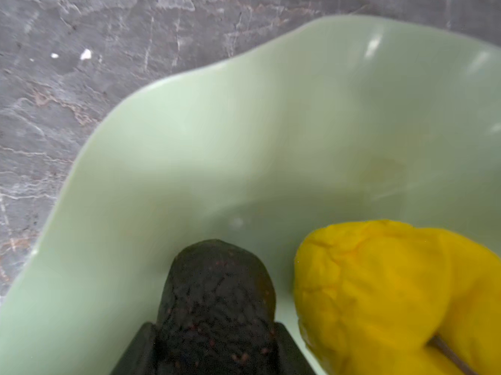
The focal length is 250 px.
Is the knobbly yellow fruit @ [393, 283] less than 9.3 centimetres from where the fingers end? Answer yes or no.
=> yes
